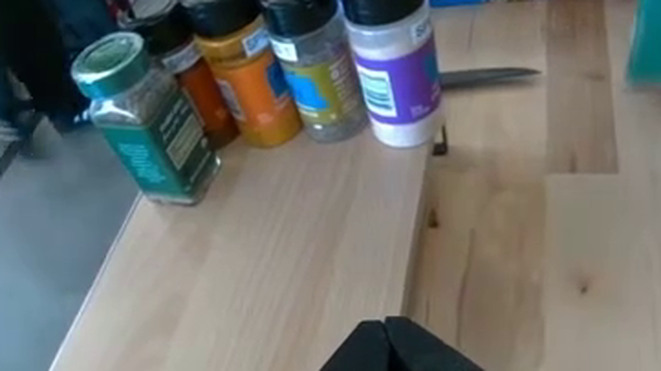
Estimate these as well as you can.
Q: How wide is the green-lidded jar seen at x=145, y=117, so I know how far to open the claw in centimeters? Tell me briefly.
A: 5.3 cm, roughly.
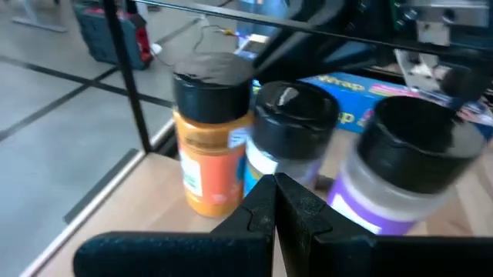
Q: How wide is the orange-labelled jar seen at x=212, y=116, so I know how far to open the claw in centimeters? Tell me briefly.
A: 4.2 cm, roughly.
